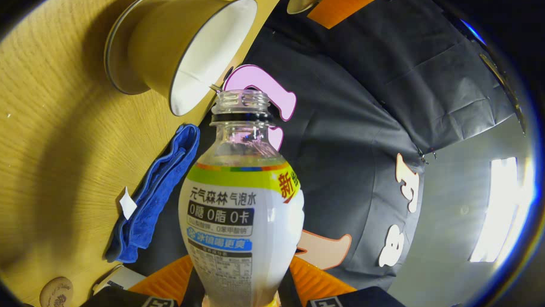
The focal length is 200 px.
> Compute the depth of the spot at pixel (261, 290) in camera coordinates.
Estimated at 7.8 cm.
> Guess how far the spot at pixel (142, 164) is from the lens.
Approximately 26.9 cm.
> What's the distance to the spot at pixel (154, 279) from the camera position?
6.9 cm, roughly.
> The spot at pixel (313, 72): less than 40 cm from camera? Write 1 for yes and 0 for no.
0
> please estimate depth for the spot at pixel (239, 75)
It's 62.9 cm away.
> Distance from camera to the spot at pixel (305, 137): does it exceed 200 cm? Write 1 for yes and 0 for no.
0
